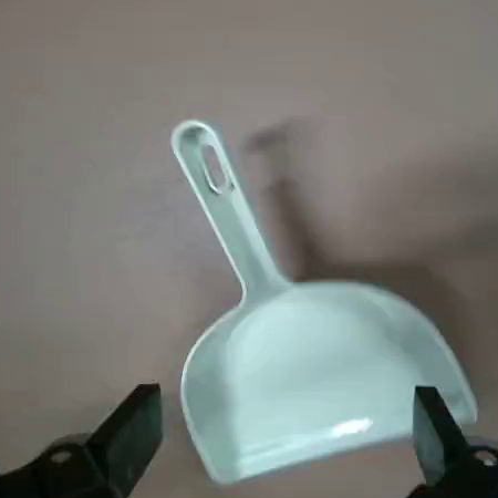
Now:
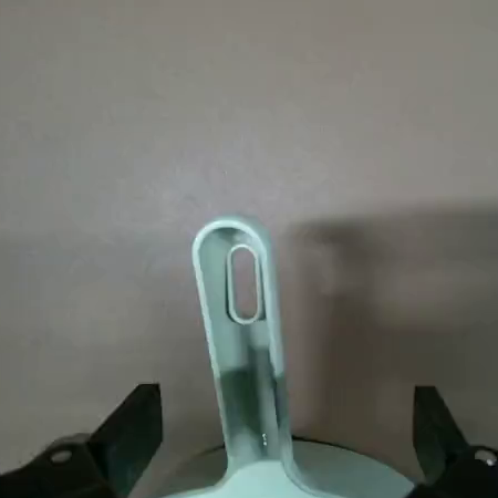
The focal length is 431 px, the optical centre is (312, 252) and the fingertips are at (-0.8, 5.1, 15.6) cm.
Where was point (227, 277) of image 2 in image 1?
[201, 165]
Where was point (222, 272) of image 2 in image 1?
[197, 160]
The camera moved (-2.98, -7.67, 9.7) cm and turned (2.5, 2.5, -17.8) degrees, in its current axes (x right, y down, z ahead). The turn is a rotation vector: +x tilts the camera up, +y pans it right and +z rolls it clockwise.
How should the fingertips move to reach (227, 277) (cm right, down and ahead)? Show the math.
In image 1: (201, 165)
Lens distortion: small
With the camera's turn undone = (201, 165) rotated by (-2.5, -2.5, 17.8) degrees = (211, 151)
Shift in y = 151 - 277 = -126 px
Pixels from centre = 151 - 252 = -101 px
Depth = (focal length * move down - pixels from centre * move ahead) / shift = (431 * (-7.67) - (-101) * 9.7) / (-126) = (-3305.77 - (-979.7)) / (-126) = -2326.07 / (-126) = 18.5 cm
Right of the camera = (x - centre x) * depth / focal length = (227 - 312) * 18.5 / 431 = -3.6 cm
Down from the camera = (y - centre y) * depth / focal length = (277 - 252) * 18.5 / 431 = 1.1 cm
From the fingertips = (right, down, depth) - fingertips = (-3.6, 1.1, 18.5) - (-0.8, 5.1, 15.6) = (-2.8, -4.0, 2.9) cm
Between the fingers? no
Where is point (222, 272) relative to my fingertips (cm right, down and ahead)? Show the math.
In image 1: (197, 160)
Lens distortion: small
With the camera's turn undone = (197, 160) rotated by (-2.5, -2.5, 17.8) degrees = (209, 145)
Shift in y = 145 - 272 = -127 px
Pixels from centre = 145 - 252 = -107 px
Depth = (focal length * move down - pixels from centre * move ahead) / shift = (431 * (-7.67) - (-107) * 9.7) / (-127) = (-3305.77 - (-1037.9)) / (-127) = -2267.87 / (-127) = 17.9 cm
Right of the camera = (x - centre x) * depth / focal length = (222 - 312) * 17.9 / 431 = -3.7 cm
Down from the camera = (y - centre y) * depth / focal length = (272 - 252) * 17.9 / 431 = 0.8 cm
From the fingertips = (right, down, depth) - fingertips = (-3.7, 0.8, 17.9) - (-0.8, 5.1, 15.6) = (-2.9, -4.3, 2.3) cm
Between the fingers? no
